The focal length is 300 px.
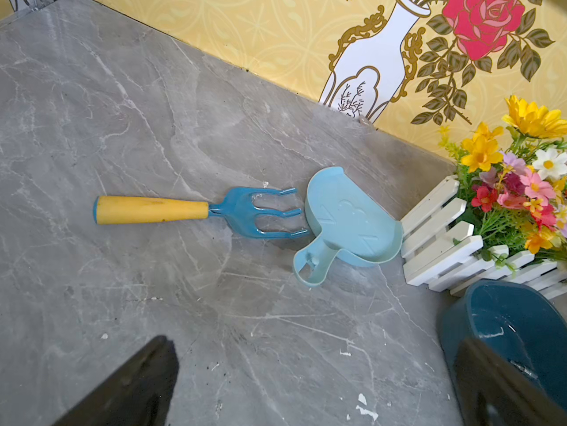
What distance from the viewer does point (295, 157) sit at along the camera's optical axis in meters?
0.444

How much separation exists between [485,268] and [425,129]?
0.335 metres

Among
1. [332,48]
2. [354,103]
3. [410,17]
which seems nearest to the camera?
[410,17]

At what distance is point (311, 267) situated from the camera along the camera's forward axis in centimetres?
33.6

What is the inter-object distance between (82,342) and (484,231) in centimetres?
38.6

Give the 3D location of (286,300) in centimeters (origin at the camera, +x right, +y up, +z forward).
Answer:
(0.5, -8.6, 32.4)

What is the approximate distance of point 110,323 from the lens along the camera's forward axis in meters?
0.269

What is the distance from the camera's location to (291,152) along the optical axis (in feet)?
1.459

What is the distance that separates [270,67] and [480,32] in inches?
14.22

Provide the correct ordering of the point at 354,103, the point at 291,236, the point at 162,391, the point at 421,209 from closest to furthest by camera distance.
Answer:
the point at 162,391
the point at 291,236
the point at 421,209
the point at 354,103

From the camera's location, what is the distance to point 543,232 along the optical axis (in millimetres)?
274

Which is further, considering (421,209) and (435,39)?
(435,39)

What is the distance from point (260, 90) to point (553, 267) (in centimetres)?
47.3

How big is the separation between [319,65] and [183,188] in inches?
13.13

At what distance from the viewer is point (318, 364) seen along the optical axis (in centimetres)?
30.0

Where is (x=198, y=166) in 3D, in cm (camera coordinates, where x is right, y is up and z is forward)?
(-10.4, 5.6, 37.8)

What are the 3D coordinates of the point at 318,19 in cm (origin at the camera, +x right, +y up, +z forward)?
(5.8, 30.0, 46.4)

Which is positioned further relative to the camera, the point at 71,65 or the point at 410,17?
the point at 410,17

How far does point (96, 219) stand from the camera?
0.957ft

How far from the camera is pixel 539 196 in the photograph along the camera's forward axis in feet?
0.806

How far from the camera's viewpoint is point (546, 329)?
0.356 metres

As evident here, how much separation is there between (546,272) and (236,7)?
1.871 feet

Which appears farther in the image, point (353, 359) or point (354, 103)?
point (354, 103)
